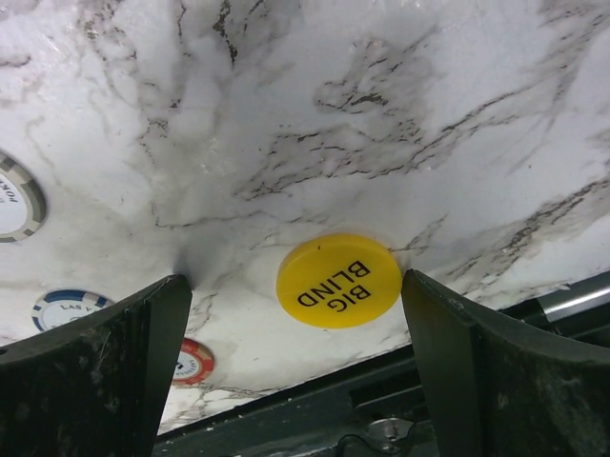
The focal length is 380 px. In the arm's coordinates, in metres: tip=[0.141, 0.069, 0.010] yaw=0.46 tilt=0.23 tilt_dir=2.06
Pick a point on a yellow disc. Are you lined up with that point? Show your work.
Yellow disc: pixel (339, 281)
Going straight down, the gripper lands at: (293, 280)
Gap right in the image ≈ 0.019 m
Gap up in the image ≈ 0.000 m
Image right, in the arm's axes = (cos(yaw), sin(yaw)) = (cos(0.46), sin(0.46)) = (0.896, 0.444)
Image up, in the arm's axes = (-sin(yaw), cos(yaw)) = (-0.444, 0.896)
Move = gap right × image right + gap up × image up = 0.019 × (0.896, 0.444) + 0.000 × (-0.444, 0.896) = (0.017, 0.008) m
Target = tip + move = (0.141, 0.069) + (0.017, 0.008) = (0.158, 0.077) m
Length of the move = √(0.017² + 0.008²) = 0.019 m
Lined up (within 0.02 m)? 0.019 < 0.02, so yes
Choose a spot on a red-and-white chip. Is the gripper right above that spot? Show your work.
Red-and-white chip: pixel (195, 361)
Going straight down, the gripper lands at: (293, 280)
Gap right in the image ≈ -0.051 m
Gap up in the image ≈ -0.055 m
Image right, in the arm's axes = (cos(yaw), sin(yaw)) = (cos(0.46), sin(0.46)) = (0.896, 0.444)
Image up, in the arm's axes = (-sin(yaw), cos(yaw)) = (-0.444, 0.896)
Move = gap right × image right + gap up × image up = -0.051 × (0.896, 0.444) + (-0.055) × (-0.444, 0.896) = (-0.021, -0.072) m
Target = tip + move = (0.141, 0.069) + (-0.021, -0.072) = (0.120, -0.003) m
Length of the move = √((-0.021)² + (-0.072)²) = 0.075 m
Lined up (within 0.02 m)? 0.075 ≥ 0.02, so no
